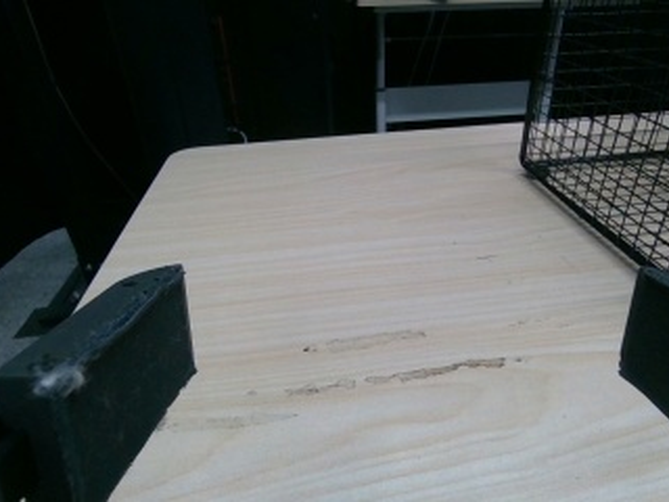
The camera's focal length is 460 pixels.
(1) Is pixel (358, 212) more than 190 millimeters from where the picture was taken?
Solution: yes
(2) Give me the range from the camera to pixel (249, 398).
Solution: about 191 millimeters
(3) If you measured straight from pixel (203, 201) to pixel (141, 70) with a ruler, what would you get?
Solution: about 1033 millimeters
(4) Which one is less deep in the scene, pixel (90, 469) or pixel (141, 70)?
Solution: pixel (90, 469)
